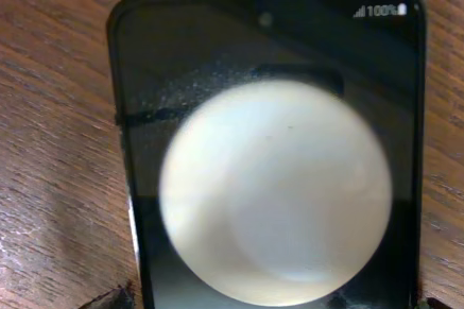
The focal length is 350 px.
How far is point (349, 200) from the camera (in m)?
0.085
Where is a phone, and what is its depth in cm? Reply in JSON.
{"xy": [196, 47], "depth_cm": 8.0}
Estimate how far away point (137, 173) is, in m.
0.086
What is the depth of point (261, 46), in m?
0.079
